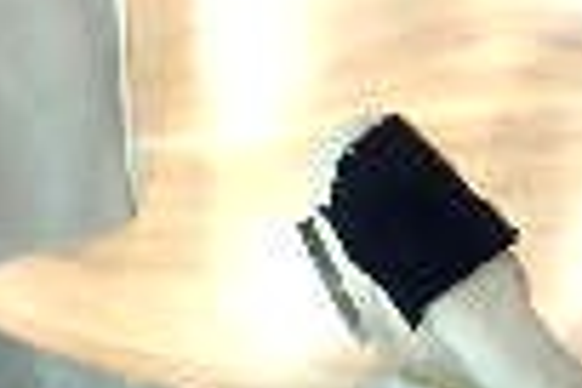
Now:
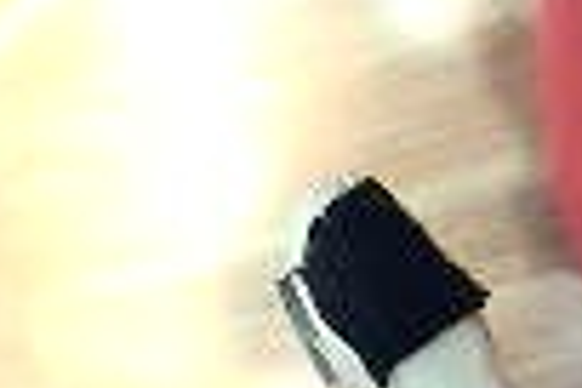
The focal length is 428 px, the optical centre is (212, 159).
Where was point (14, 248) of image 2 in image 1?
out of view
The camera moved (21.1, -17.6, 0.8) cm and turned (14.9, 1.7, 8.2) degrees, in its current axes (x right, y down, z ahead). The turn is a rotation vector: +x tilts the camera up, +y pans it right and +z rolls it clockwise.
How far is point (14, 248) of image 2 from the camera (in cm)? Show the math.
Same point in image 1: out of view, so can't triangulate
Estimated depth ≈ 23.6 cm
